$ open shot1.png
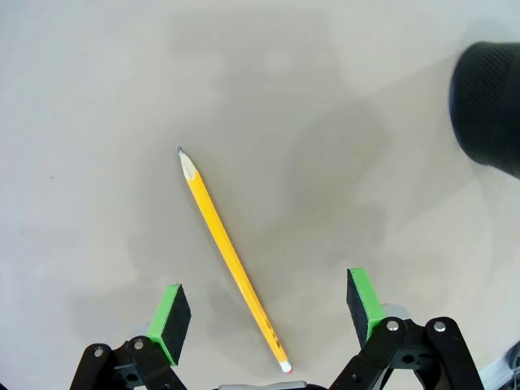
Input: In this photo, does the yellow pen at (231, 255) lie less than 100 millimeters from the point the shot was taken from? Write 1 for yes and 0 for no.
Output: 0
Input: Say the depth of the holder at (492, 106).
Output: 107 millimeters
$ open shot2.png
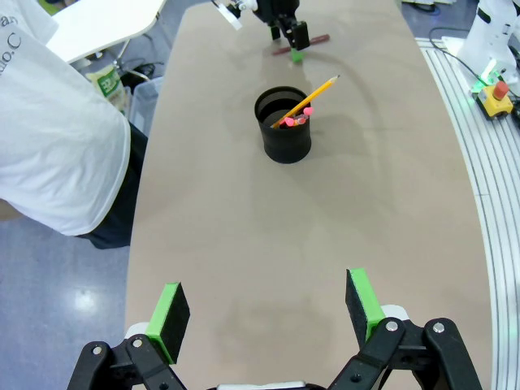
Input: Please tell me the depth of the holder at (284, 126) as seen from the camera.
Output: 414 millimeters
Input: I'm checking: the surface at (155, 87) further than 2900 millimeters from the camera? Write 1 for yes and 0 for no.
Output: 0
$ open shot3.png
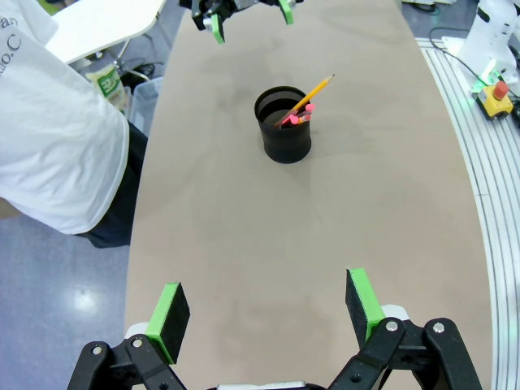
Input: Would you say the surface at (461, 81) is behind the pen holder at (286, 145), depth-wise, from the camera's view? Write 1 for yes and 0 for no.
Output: 1
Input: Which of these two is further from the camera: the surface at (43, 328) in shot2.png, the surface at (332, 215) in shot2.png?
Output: The surface at (43, 328) in shot2.png
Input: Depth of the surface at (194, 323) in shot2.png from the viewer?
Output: 422 millimeters
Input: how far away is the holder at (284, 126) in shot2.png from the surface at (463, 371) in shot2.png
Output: 385 millimeters
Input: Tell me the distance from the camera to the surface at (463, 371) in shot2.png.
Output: 65 millimeters
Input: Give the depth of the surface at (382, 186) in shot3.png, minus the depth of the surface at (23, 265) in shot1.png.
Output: 277 millimeters
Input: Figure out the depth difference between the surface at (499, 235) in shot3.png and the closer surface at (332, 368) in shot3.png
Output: 136 millimeters
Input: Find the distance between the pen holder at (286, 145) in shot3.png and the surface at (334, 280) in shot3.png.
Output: 215 millimeters
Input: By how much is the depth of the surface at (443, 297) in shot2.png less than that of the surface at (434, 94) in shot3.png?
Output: 126 millimeters
